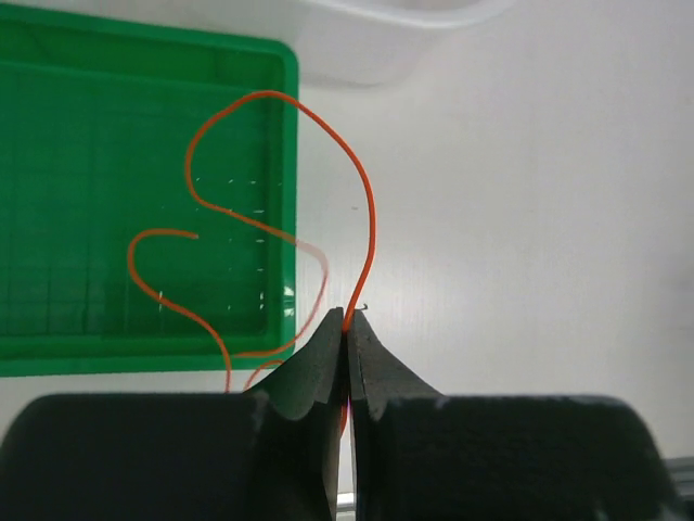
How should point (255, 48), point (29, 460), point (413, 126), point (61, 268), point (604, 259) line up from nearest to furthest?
point (29, 460)
point (255, 48)
point (61, 268)
point (413, 126)
point (604, 259)

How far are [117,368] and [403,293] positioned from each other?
0.24 meters

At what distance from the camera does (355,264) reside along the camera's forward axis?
38.9cm

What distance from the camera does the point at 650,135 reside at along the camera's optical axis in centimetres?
46.7

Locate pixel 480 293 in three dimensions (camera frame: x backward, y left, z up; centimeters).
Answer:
(-41.4, -14.1, -2.6)

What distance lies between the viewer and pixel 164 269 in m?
0.35

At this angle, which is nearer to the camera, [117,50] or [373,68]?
[117,50]

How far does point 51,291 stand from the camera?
0.34 metres

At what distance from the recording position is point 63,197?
1.122ft

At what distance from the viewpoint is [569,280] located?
0.44 meters

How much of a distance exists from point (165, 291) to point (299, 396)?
12.28 inches

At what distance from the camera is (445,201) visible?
0.41 m

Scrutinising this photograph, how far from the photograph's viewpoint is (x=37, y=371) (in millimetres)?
289

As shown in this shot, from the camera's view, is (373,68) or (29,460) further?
(373,68)

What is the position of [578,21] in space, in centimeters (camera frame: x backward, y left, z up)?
(-45.2, -26.5, 26.6)

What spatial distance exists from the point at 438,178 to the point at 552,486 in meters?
0.40

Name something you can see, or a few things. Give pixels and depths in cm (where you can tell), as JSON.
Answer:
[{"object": "green tray", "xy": [98, 164], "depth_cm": 34.8}, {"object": "single orange cable", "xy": [371, 207]}]

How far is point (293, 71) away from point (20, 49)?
0.663ft
